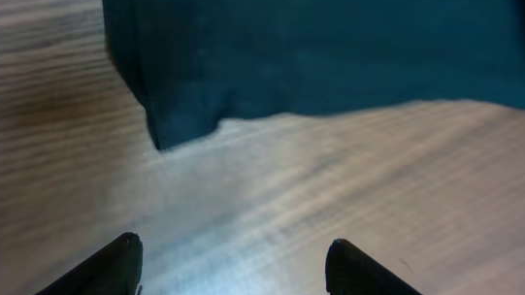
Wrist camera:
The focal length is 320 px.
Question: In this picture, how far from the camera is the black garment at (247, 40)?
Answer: Seen from the camera, the black garment at (247, 40) lies at a depth of 15.1 centimeters.

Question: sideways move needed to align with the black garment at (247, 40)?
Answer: Seen from the wrist camera, the black garment at (247, 40) is offset from the fingertips by 0.6 centimeters right.

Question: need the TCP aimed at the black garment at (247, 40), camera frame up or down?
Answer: Pointing the TCP at the black garment at (247, 40) means moving it in the image up.

